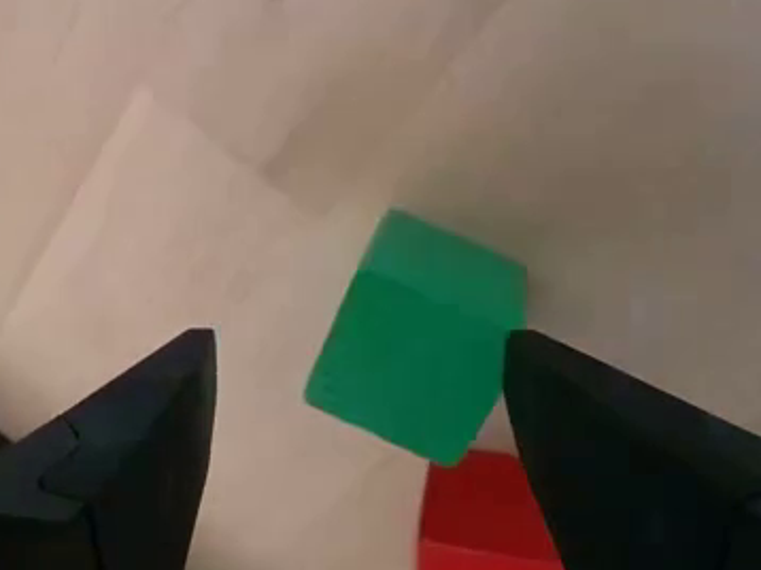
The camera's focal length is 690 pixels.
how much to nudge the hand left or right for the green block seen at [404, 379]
8 millimeters to the right, roughly.
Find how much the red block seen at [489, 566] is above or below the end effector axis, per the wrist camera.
Jog 38 millimeters down.
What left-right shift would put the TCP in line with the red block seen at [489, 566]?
Close to 24 millimeters to the right.
